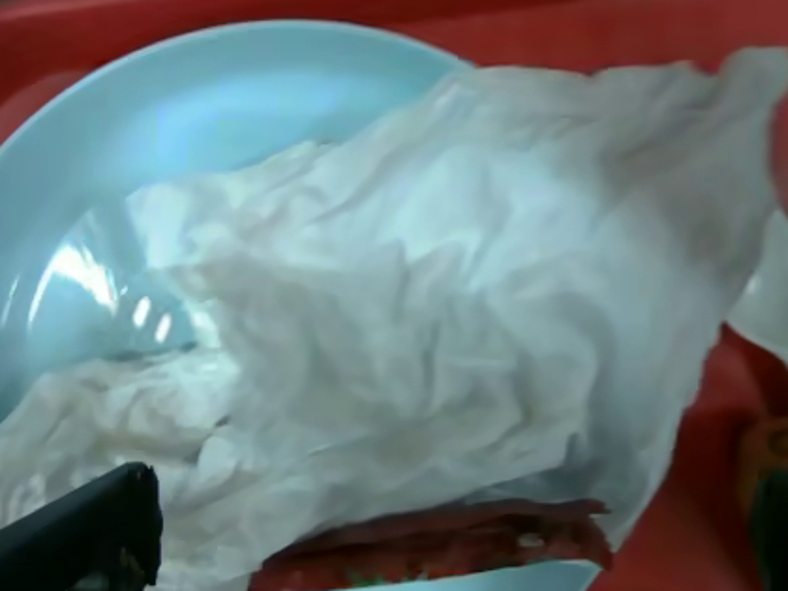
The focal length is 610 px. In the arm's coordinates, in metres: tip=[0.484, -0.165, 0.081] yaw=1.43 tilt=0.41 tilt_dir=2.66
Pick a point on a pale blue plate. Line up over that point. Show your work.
Pale blue plate: pixel (85, 186)
Where the gripper would land: (420, 395)
Gap right in the picture ≈ -0.084 m
Gap up in the picture ≈ 0.052 m
Picture right, in the arm's axes = (cos(yaw), sin(yaw)) = (cos(1.43), sin(1.43)) = (0.140, 0.990)
Picture up, in the arm's axes = (-sin(yaw), cos(yaw)) = (-0.990, 0.140)
Move = gap right · picture right + gap up · picture up = -0.084 · (0.140, 0.990) + 0.052 · (-0.990, 0.140) = (-0.063, -0.076) m
Goal = tip + move = (0.484, -0.165) + (-0.063, -0.076) = (0.421, -0.241) m
Distance to move = √((-0.063)² + (-0.076)²) = 0.099 m
Lined up already (within 0.02 m)? 0.099 ≥ 0.02, so no
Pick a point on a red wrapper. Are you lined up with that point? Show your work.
Red wrapper: pixel (441, 541)
Where the gripper would land: (420, 395)
Gap right in the picture ≈ 0.004 m
Gap up in the picture ≈ -0.033 m
Picture right, in the arm's axes = (cos(yaw), sin(yaw)) = (cos(1.43), sin(1.43)) = (0.140, 0.990)
Picture up, in the arm's axes = (-sin(yaw), cos(yaw)) = (-0.990, 0.140)
Move = gap right · picture right + gap up · picture up = 0.004 · (0.140, 0.990) + (-0.033) · (-0.990, 0.140) = (0.033, -0.001) m
Goal = tip + move = (0.484, -0.165) + (0.033, -0.001) = (0.517, -0.166) m
Distance to move = √(0.033² + (-0.001)²) = 0.033 m
Lined up (within 0.02 m)? 0.033 ≥ 0.02, so no
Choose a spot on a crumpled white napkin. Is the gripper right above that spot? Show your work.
Crumpled white napkin: pixel (458, 297)
Where the gripper would land: (420, 395)
Gap right in the picture ≈ 0.010 m
Gap up in the picture ≈ 0.024 m
Picture right, in the arm's axes = (cos(yaw), sin(yaw)) = (cos(1.43), sin(1.43)) = (0.140, 0.990)
Picture up, in the arm's axes = (-sin(yaw), cos(yaw)) = (-0.990, 0.140)
Move = gap right · picture right + gap up · picture up = 0.010 · (0.140, 0.990) + 0.024 · (-0.990, 0.140) = (-0.022, 0.013) m
Goal = tip + move = (0.484, -0.165) + (-0.022, 0.013) = (0.462, -0.152) m
Distance to move = √((-0.022)² + 0.013²) = 0.026 m
Lined up (within 0.02 m)? 0.026 ≥ 0.02, so no
